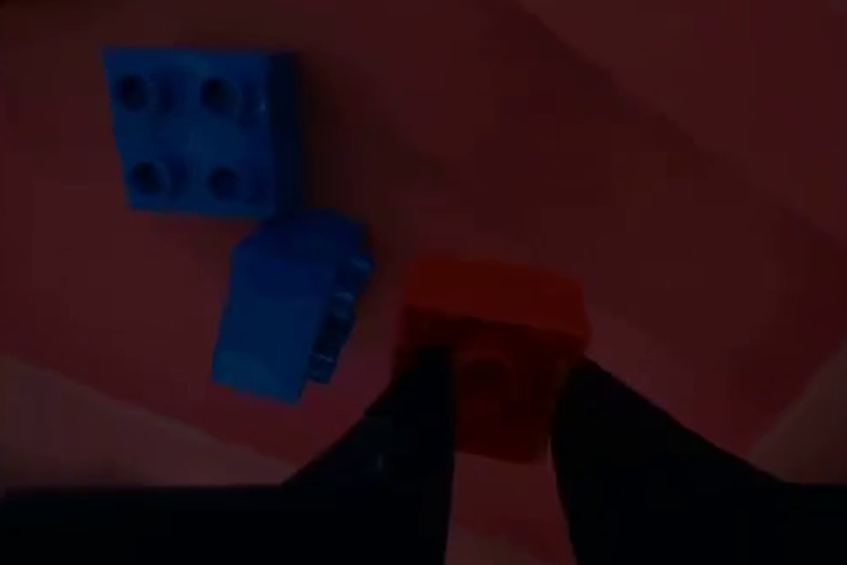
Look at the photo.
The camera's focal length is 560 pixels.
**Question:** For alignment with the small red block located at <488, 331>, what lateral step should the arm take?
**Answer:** 4mm left.

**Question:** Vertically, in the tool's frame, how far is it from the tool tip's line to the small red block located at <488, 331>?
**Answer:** 12mm up.

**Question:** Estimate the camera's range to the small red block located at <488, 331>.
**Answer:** 96mm.

